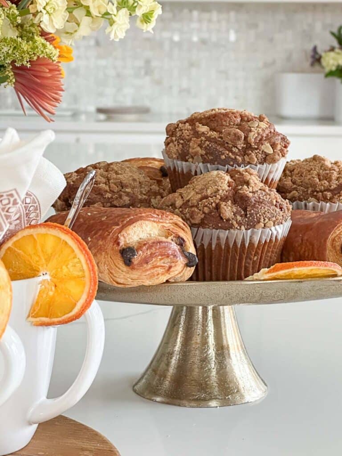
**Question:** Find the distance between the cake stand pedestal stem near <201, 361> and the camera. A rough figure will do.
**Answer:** Approximately 0.78 m.

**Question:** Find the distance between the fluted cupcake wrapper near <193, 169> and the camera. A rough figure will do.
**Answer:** Approximately 0.84 m.

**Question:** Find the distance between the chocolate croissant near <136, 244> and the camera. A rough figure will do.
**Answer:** Approximately 0.70 m.

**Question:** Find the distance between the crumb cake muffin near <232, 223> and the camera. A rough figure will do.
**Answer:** Approximately 0.78 m.

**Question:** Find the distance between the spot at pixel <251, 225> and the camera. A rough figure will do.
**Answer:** Approximately 0.78 m.

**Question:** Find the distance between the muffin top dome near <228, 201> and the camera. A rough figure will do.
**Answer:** Approximately 0.78 m.

